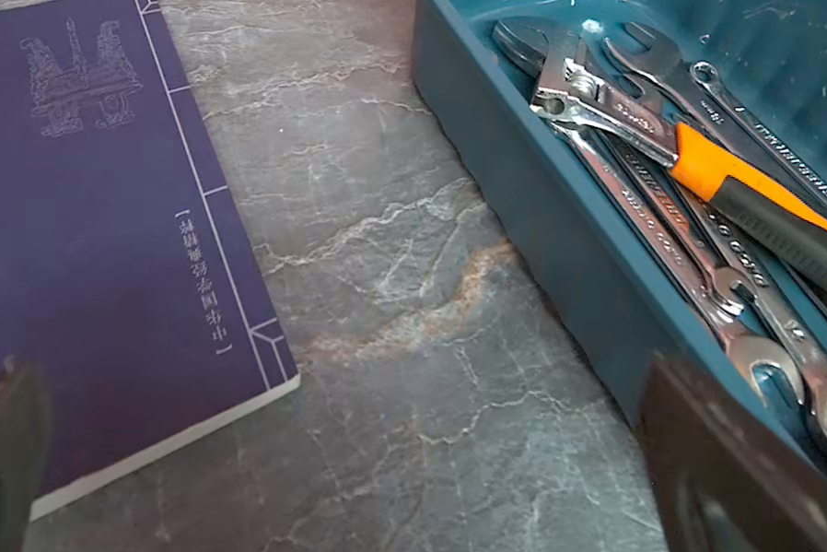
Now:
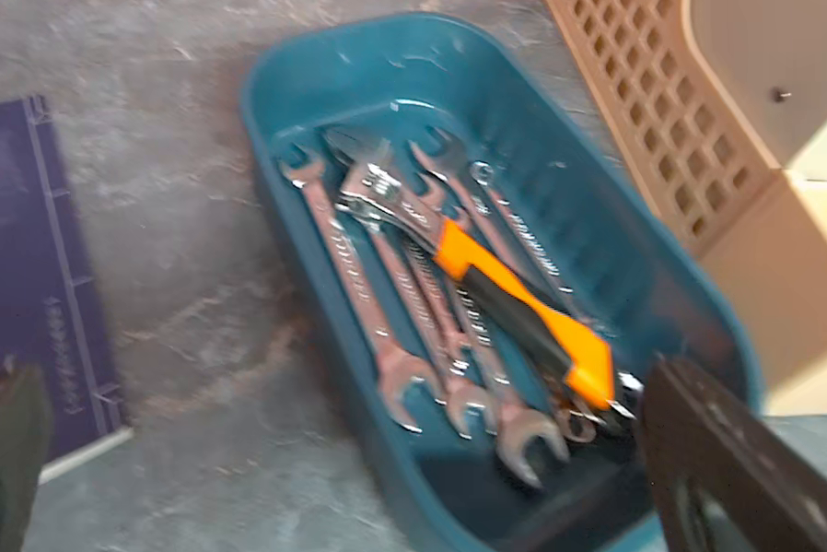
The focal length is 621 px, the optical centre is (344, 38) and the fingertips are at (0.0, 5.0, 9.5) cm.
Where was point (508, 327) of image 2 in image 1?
[795, 260]
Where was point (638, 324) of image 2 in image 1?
out of view
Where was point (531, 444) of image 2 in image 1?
out of view
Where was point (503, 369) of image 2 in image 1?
[793, 315]
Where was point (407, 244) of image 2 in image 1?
[626, 155]
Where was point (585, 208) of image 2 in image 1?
out of view
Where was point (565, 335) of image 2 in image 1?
out of view
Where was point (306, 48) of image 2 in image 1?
out of view
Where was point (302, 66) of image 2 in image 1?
out of view
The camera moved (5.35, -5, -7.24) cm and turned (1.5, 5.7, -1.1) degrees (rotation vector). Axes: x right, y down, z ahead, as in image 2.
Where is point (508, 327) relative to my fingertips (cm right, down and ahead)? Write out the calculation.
Same point in image 1: (795, 260)
Lens distortion: small
With the camera's turn undone = (795, 260) rotated by (-1.5, -5.7, 1.1) degrees = (706, 271)
Shift in x = 706 - 508 = 198 px
Pixels from centre = 706 - 344 = 362 px
Depth = (focal length × move right - pixels from centre × move ahead) / shift = (621 × 5.35 - 362 × (-7.24)) / 198 = (3322.35 - (-2620.88)) / 198 = 5943.23 / 198 = 30.0 cm
Right of the camera ≈ 7.9 cm
Down from the camera ≈ 13.1 cm
From the fingertips = (right, down, depth) - fingertips = (7.9, 13.1, 30.0) - (0.0, 5.0, 9.5) = (7.9, 8.1, 20.5) cm
Between the fingers? no
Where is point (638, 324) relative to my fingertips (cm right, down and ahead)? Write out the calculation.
Same point in image 1: out of view, so can't triangulate
Estimated depth ≈ 30.4 cm
Right of the camera ≈ 14.4 cm
Down from the camera ≈ 13.1 cm
From the fingertips = (right, down, depth) - fingertips = (14.4, 13.1, 30.4) - (0.0, 5.0, 9.5) = (14.4, 8.1, 20.9) cm
Between the fingers? no
